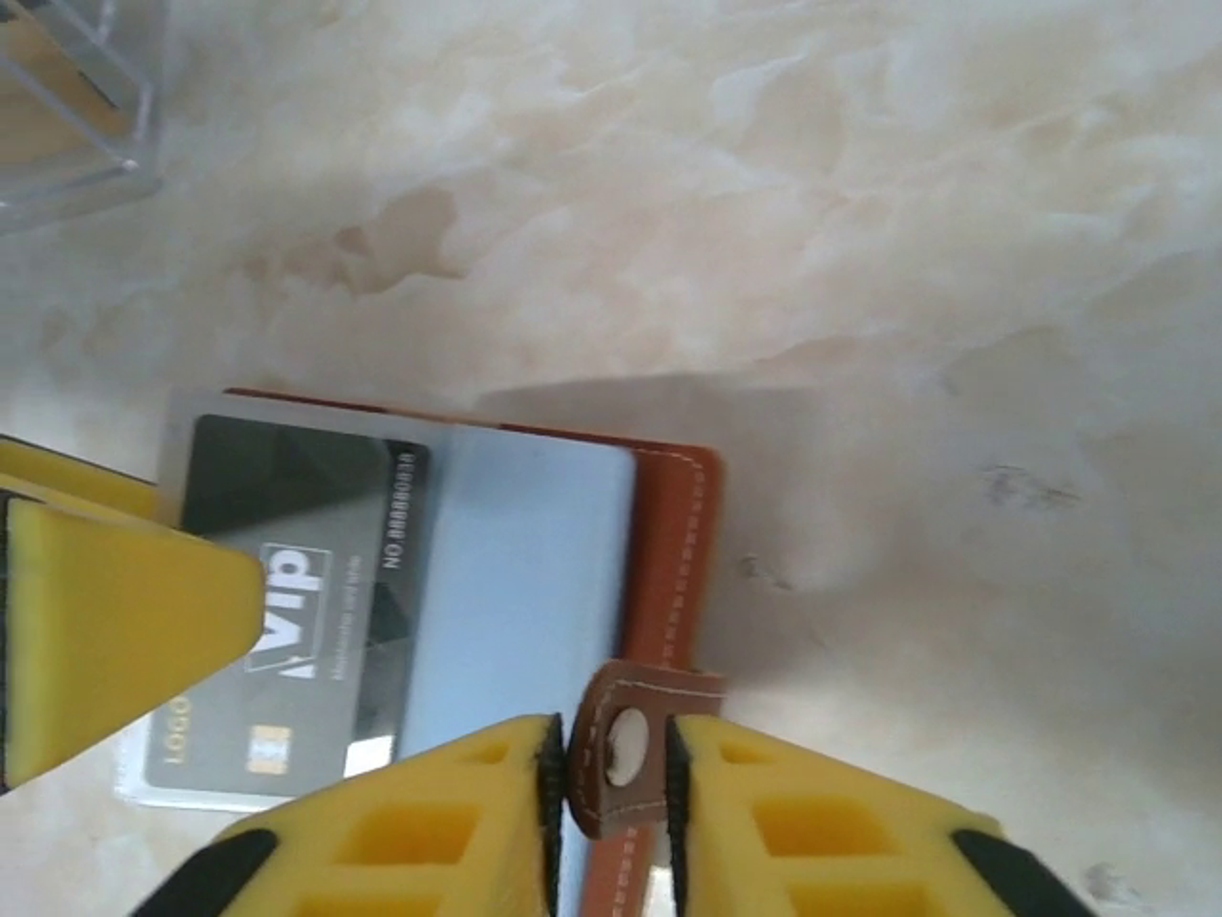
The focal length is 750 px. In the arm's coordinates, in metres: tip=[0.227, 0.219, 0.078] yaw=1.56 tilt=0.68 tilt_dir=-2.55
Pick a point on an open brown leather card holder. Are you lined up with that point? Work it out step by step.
Open brown leather card holder: at (669, 553)
Spot straight below the gripper: (630, 741)
Gap right in the picture ≈ -0.008 m, after correcting for the viewing angle (in raw pixels, the point is right of the landing spot)
Gap up in the picture ≈ 0.024 m
Picture right, in the arm's axes = (cos(yaw), sin(yaw)) = (cos(1.56), sin(1.56)) = (0.011, 1.000)
Picture up, in the arm's axes = (-sin(yaw), cos(yaw)) = (-1.000, 0.011)
Move = gap right × picture right + gap up × picture up = -0.008 × (0.011, 1.000) + 0.024 × (-1.000, 0.011) = (-0.024, -0.008) m
Goal = tip + move = (0.227, 0.219) + (-0.024, -0.008) = (0.203, 0.211) m
Length of the move = √((-0.024)² + (-0.008)²) = 0.025 m
Lined up (within 0.02 m)? 0.025 ≥ 0.02, so no
